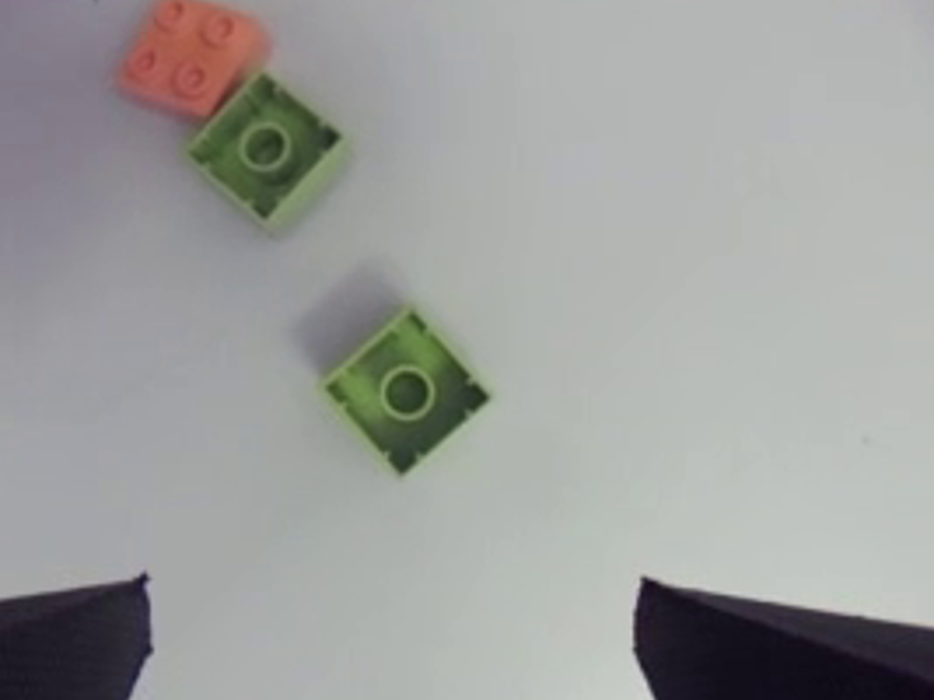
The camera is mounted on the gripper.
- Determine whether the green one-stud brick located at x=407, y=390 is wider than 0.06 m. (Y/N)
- N
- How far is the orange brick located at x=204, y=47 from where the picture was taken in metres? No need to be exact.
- Roughly 0.20 m.
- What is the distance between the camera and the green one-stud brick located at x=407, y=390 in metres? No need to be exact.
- Its depth is about 0.20 m.
